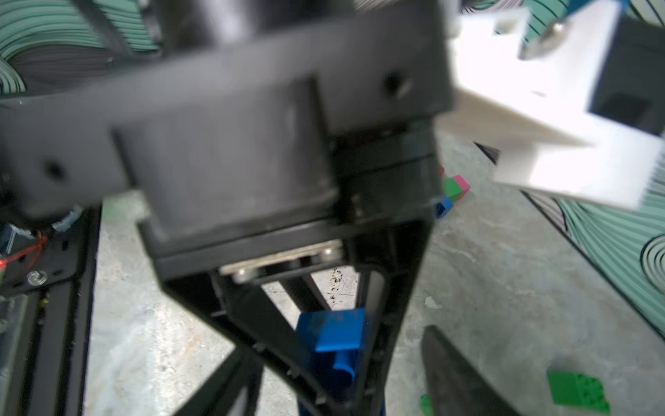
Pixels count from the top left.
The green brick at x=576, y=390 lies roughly 35.8 cm from the fingertips.
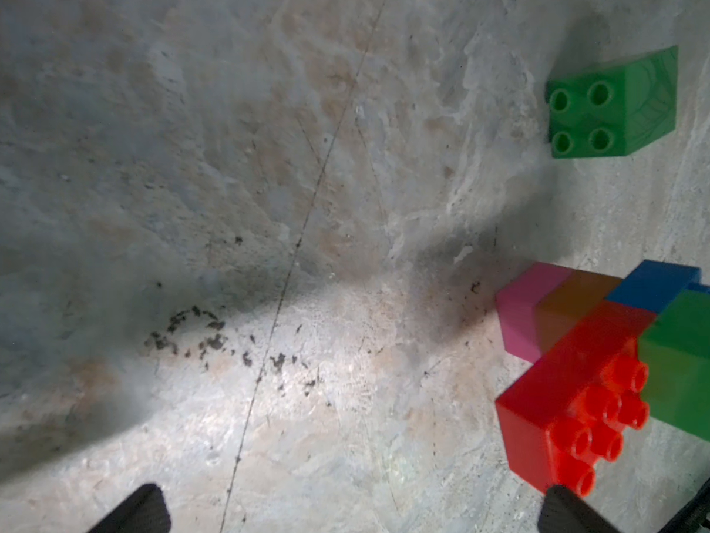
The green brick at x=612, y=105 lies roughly 16.1 cm from the fingertips.
